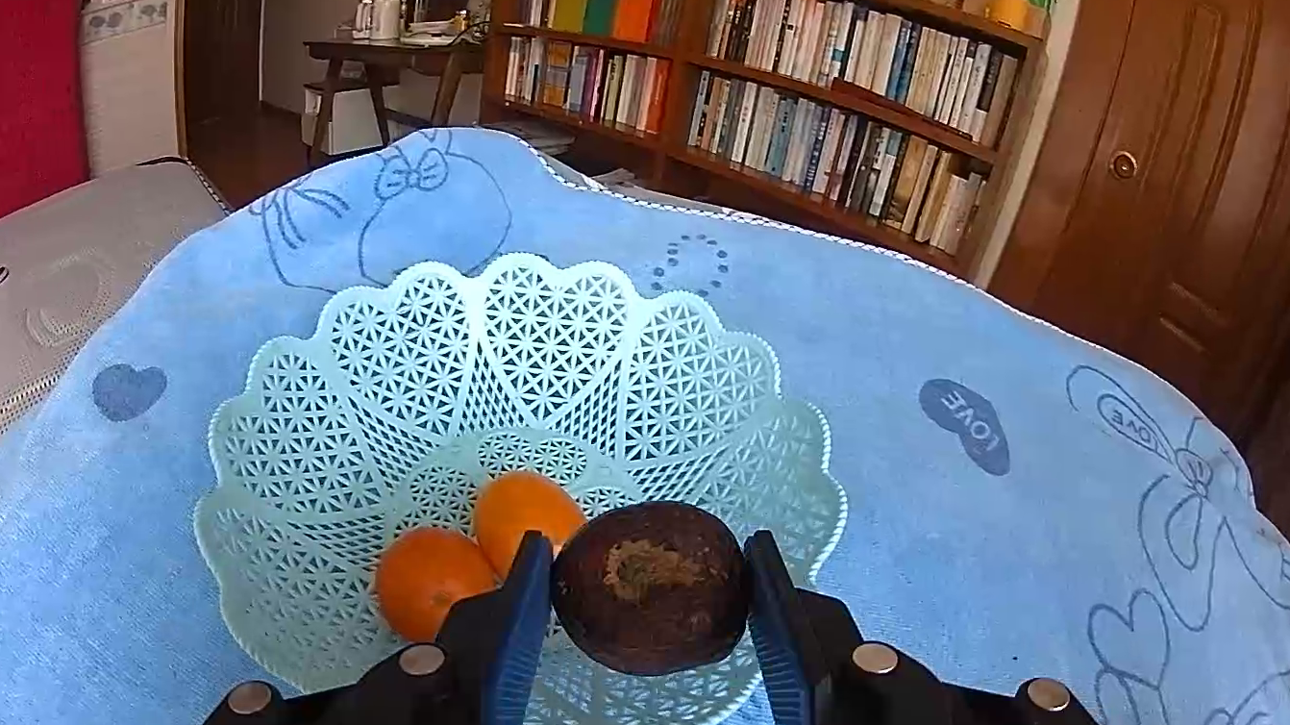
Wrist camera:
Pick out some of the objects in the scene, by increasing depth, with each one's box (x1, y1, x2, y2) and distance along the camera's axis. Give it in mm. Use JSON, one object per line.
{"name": "orange fruit", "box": [373, 527, 497, 642], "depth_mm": 163}
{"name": "orange fruit", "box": [472, 471, 585, 576], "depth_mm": 187}
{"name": "book", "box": [914, 153, 954, 242], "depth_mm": 1048}
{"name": "wooden desk", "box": [305, 38, 484, 165], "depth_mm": 1790}

